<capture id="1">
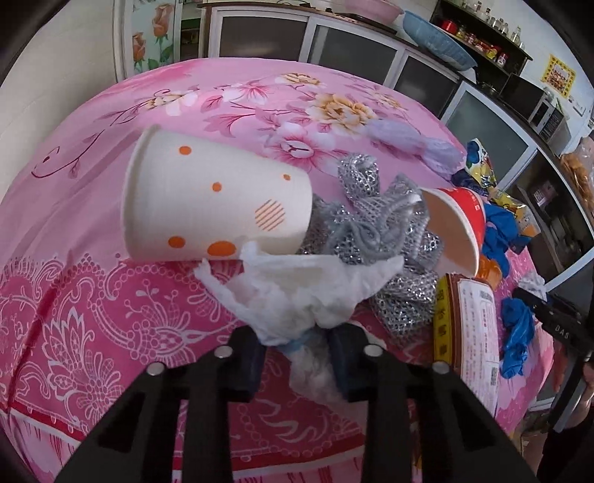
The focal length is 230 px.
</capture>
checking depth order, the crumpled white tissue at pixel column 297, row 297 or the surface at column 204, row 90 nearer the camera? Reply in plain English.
The crumpled white tissue at pixel column 297, row 297 is closest.
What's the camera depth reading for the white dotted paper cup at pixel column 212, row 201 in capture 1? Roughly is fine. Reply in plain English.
I'd estimate 9 centimetres.
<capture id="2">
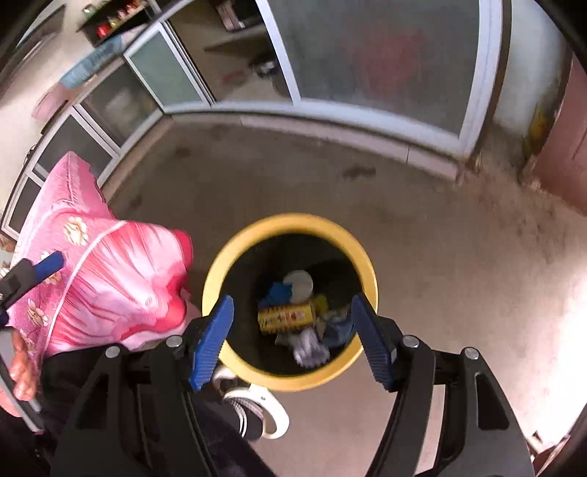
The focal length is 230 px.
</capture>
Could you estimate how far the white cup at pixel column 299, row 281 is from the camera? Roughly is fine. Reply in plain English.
Approximately 51 centimetres.
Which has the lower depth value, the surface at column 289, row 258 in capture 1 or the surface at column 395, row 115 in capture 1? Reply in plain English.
It looks like the surface at column 289, row 258 in capture 1 is nearer.
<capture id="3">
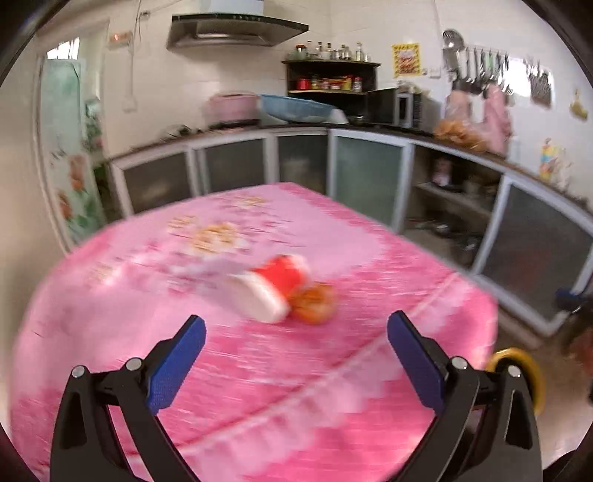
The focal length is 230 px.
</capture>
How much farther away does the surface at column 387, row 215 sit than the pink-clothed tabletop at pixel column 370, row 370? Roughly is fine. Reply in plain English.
That's about 108 centimetres.
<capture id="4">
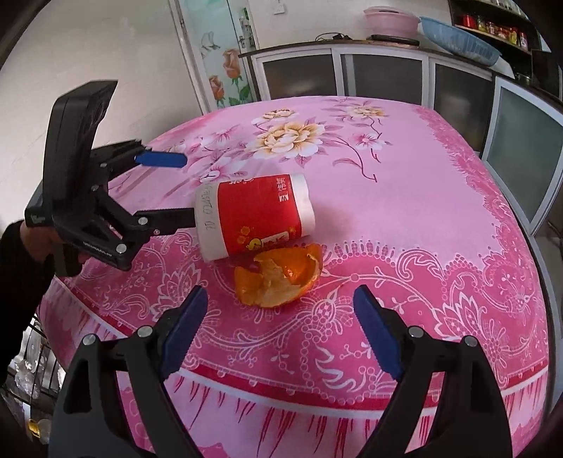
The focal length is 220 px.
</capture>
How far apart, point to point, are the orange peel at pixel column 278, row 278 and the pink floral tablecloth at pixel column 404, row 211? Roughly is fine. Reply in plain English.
That's roughly 15 centimetres.
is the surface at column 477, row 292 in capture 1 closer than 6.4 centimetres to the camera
Nope
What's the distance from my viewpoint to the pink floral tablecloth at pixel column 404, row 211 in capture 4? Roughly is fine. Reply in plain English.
Around 20 centimetres.
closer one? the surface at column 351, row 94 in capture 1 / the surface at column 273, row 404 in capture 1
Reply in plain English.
That would be the surface at column 273, row 404 in capture 1.
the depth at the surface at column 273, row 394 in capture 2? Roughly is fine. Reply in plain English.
Somewhere near 49 centimetres.
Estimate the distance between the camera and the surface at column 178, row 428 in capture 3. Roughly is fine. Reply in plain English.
It's 14 centimetres away.
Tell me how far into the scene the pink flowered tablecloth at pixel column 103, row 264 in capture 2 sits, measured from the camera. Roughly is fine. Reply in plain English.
Maybe 25 centimetres.
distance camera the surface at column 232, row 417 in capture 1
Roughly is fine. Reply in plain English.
Depth: 9 centimetres.
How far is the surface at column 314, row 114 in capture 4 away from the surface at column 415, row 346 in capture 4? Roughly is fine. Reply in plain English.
Best guess: 46 centimetres.
